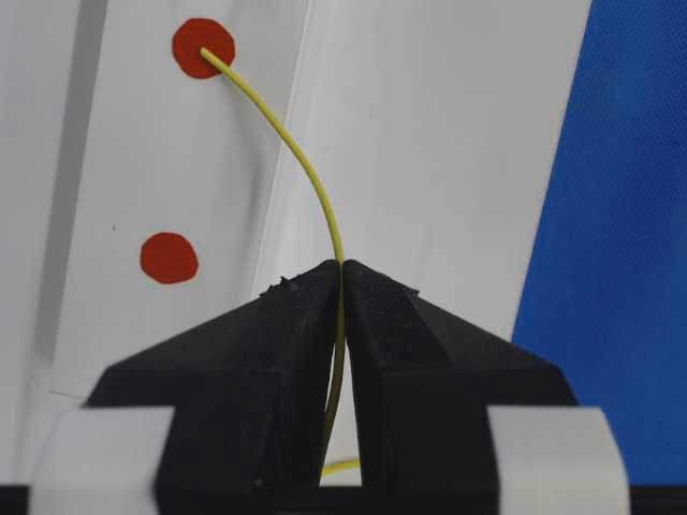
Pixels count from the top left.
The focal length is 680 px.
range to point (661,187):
231 mm
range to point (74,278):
202 mm
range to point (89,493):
62 mm
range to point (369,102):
219 mm
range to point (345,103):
219 mm
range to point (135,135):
195 mm
